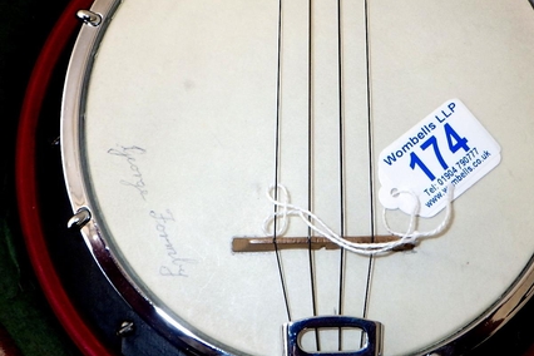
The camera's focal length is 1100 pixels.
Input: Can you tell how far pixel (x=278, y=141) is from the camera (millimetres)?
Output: 454mm
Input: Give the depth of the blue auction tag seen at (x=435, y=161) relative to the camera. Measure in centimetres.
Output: 45.2cm
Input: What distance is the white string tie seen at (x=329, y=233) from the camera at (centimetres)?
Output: 43.9cm
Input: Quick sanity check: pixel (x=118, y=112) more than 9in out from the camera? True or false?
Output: true
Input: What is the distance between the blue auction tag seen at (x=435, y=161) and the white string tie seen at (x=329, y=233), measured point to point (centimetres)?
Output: 5.4cm
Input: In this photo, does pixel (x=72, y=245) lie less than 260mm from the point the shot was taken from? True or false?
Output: false
